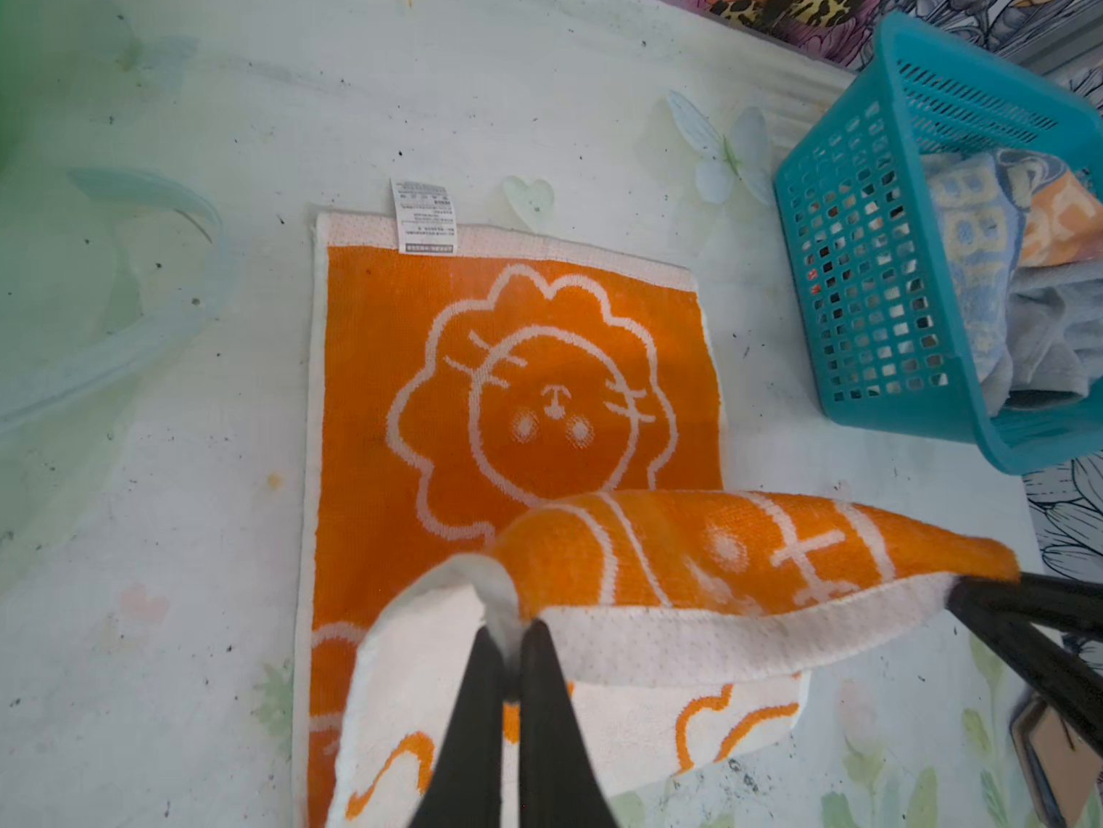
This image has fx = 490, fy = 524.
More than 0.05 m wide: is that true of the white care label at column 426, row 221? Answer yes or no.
no
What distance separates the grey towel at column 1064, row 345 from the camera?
approx. 0.378 m
